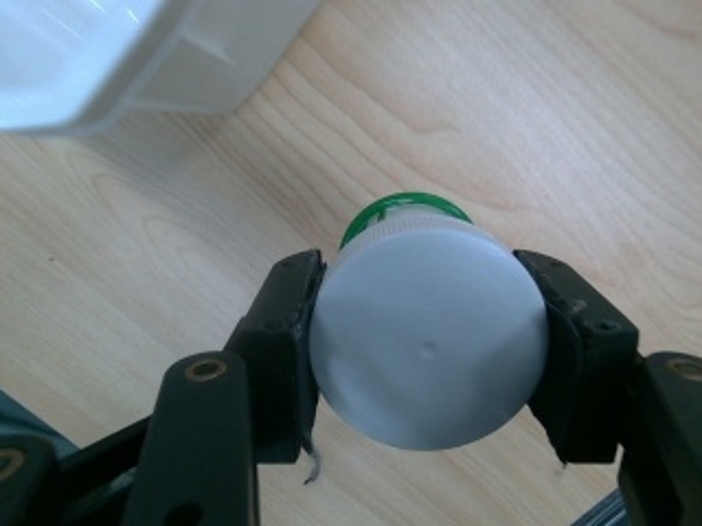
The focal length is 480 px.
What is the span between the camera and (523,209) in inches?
8.45

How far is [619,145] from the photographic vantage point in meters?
0.20

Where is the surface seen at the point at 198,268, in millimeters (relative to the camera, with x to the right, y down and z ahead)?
(-73, 3, 234)

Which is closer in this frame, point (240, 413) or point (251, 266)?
point (240, 413)

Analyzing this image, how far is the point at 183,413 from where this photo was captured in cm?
6.2

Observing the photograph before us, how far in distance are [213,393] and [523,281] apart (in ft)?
0.17

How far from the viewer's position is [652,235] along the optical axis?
213 mm

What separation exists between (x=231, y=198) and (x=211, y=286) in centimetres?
4.4

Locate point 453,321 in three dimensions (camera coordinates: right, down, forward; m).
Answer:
(0.017, 0.010, 0.080)

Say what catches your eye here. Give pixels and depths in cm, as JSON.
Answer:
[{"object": "bottle", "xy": [431, 353], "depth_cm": 8.1}]

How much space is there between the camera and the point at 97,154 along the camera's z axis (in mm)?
224

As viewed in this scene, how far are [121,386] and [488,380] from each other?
0.23m

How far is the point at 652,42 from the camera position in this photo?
194 mm

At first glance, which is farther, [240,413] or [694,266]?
[694,266]

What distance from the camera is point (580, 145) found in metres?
0.21

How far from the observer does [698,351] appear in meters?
0.23

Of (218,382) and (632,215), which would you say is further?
(632,215)

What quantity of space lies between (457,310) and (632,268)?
18.0 cm
